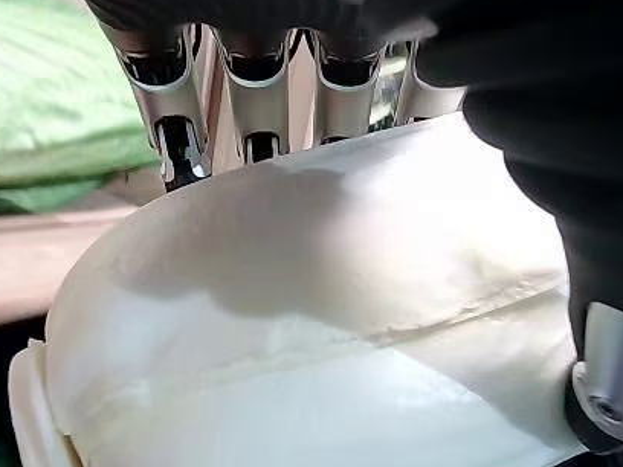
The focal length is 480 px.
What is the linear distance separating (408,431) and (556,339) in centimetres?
3.7

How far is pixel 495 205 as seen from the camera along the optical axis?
108 millimetres

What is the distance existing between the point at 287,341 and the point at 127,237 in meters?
0.043

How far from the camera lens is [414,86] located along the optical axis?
0.127 metres

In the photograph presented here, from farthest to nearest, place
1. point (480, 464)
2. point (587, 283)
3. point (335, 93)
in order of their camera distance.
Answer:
1. point (335, 93)
2. point (480, 464)
3. point (587, 283)

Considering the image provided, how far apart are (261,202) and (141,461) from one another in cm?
5.7

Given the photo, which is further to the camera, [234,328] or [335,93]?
[335,93]

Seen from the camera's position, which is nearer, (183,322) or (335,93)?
(183,322)

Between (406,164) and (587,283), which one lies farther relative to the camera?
(406,164)

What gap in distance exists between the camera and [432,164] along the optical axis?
112 millimetres

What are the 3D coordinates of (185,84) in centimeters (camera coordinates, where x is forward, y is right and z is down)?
(12.6, -3.2, -3.8)

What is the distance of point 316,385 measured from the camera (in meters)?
0.088

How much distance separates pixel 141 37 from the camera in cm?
9.6

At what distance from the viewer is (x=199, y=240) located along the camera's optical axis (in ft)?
0.333

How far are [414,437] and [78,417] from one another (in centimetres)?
6.4

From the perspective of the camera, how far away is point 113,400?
0.278ft

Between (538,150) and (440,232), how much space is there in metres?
0.047

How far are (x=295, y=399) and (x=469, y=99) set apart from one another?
0.192 feet

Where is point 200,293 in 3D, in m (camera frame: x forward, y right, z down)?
(0.095, -0.022, 0.012)

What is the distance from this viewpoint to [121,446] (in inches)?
3.26

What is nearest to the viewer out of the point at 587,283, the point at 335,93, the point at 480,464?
the point at 587,283

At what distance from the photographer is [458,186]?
4.33 inches

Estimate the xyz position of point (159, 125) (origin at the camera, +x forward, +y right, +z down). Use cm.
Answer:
(14.0, -4.4, -3.0)
